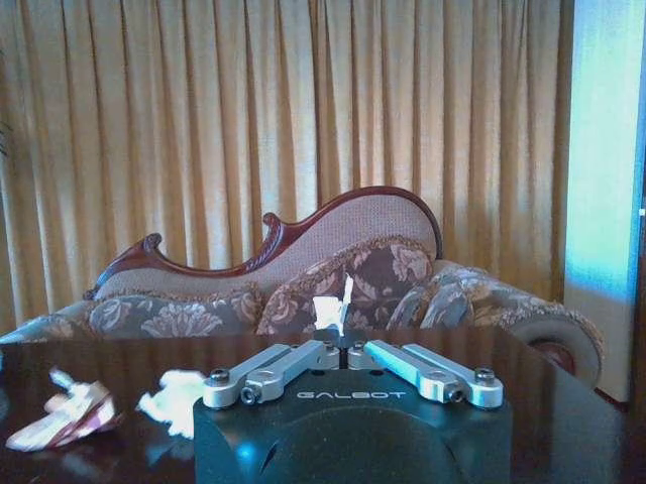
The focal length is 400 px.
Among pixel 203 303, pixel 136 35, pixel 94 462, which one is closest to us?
pixel 94 462

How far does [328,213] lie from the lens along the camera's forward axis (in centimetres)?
187.1

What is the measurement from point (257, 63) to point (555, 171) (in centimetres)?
190.4

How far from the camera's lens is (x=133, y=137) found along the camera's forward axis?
2301 mm

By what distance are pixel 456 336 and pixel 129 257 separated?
5.330ft

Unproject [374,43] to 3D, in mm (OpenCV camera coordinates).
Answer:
(334, -1184, 2318)

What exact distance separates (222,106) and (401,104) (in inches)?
41.69

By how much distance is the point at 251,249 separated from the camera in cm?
239.3

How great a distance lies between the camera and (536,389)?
502mm

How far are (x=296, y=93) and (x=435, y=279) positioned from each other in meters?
1.377

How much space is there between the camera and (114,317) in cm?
158.0

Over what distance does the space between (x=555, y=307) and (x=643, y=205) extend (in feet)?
2.870

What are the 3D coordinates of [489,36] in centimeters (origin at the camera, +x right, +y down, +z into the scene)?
(101.5, -123.5, 232.6)

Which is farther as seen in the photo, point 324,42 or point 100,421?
point 324,42

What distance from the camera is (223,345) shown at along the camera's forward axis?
0.671 meters

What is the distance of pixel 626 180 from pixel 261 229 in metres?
1.803

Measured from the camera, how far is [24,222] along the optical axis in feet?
7.648

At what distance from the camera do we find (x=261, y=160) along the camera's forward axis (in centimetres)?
234.2

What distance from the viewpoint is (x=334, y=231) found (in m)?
1.827

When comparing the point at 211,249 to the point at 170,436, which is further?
the point at 211,249

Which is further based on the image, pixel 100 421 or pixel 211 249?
pixel 211 249

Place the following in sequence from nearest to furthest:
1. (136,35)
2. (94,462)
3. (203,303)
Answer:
(94,462), (203,303), (136,35)

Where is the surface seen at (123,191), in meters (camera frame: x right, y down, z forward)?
(-1.156, -0.315, 2.333)
